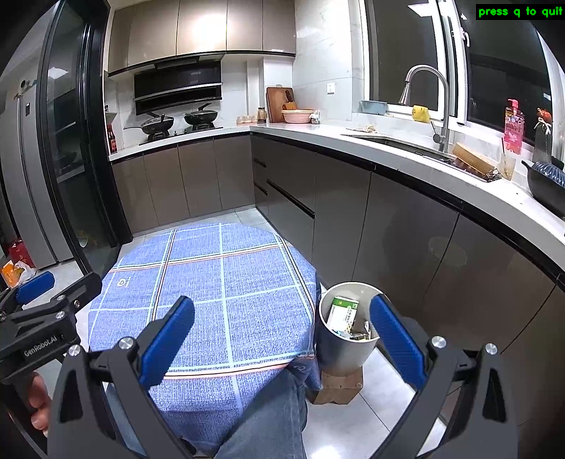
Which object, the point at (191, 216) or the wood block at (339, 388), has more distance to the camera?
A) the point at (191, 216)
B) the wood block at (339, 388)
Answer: A
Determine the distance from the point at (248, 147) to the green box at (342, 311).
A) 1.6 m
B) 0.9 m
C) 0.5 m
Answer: A
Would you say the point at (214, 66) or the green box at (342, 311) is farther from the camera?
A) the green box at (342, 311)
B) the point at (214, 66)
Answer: B
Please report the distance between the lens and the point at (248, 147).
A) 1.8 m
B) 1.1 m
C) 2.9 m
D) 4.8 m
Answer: A
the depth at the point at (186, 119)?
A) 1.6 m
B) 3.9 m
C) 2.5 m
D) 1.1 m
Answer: A
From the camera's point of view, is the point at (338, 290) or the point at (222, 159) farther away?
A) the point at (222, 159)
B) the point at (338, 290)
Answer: A
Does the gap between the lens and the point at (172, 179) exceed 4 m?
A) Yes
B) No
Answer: B
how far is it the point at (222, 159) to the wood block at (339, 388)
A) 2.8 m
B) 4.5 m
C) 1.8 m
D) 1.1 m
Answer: C
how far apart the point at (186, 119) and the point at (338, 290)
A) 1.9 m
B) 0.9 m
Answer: A
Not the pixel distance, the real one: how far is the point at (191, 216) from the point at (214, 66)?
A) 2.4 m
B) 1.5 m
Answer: B
